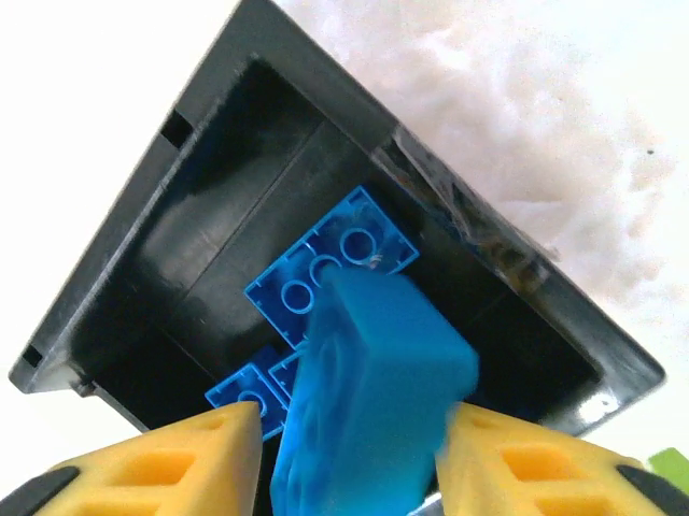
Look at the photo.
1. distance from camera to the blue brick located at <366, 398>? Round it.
8 cm.
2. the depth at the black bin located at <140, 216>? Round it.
11 cm.
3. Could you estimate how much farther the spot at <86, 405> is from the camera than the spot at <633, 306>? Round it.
9 cm.
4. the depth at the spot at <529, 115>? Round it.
15 cm.
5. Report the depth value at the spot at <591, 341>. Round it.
9 cm.
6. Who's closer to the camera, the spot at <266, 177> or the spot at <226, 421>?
The spot at <226, 421>.
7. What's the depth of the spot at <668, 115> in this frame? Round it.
14 cm.
